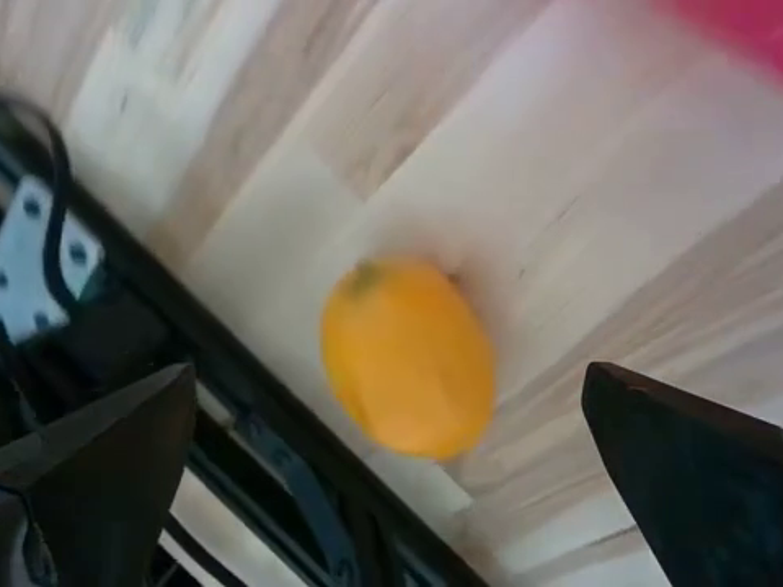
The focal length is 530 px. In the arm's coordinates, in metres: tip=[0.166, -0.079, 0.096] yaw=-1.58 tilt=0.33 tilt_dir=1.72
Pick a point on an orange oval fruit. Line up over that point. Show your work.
Orange oval fruit: pixel (408, 357)
Going straight down, the gripper lands at: (461, 239)
Offset right in the image: about -0.009 m
Offset up in the image: about -0.027 m
Image right, in the arm's axes = (cos(yaw), sin(yaw)) = (cos(-1.58), sin(-1.58)) = (-0.009, -1.000)
Image up, in the arm's axes = (-sin(yaw), cos(yaw)) = (1.000, -0.009)
Move = offset right * image right + offset up * image up = -0.009 * (-0.009, -1.000) + (-0.027) * (1.000, -0.009) = (-0.027, 0.009) m
Goal = tip + move = (0.166, -0.079) + (-0.027, 0.009) = (0.139, -0.070) m
Distance to move = sqrt((-0.027)^2 + 0.009^2) = 0.028 m
Already lined up (within 0.02 m)? 0.028 >= 0.02, so no
